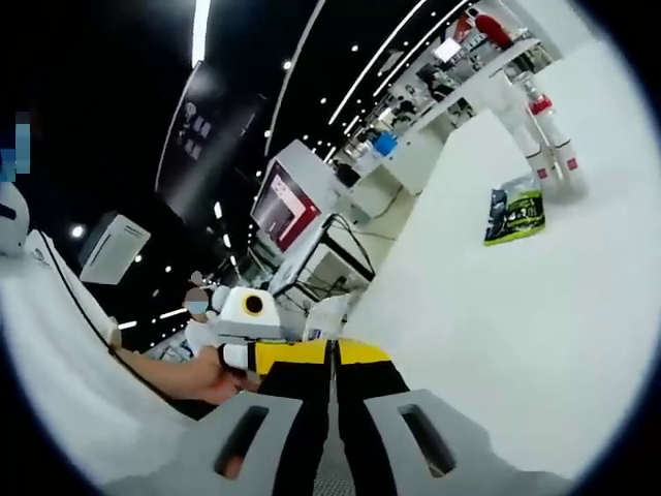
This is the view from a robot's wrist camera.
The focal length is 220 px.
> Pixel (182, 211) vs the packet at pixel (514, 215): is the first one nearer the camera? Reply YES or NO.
NO.
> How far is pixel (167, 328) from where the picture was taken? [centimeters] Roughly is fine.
Around 434cm.
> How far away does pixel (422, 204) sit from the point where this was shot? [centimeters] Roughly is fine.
Around 65cm.
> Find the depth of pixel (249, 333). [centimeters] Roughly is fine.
Around 23cm.
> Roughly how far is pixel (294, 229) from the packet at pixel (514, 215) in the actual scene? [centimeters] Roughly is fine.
Around 64cm.
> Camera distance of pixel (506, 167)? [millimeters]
Around 352mm.
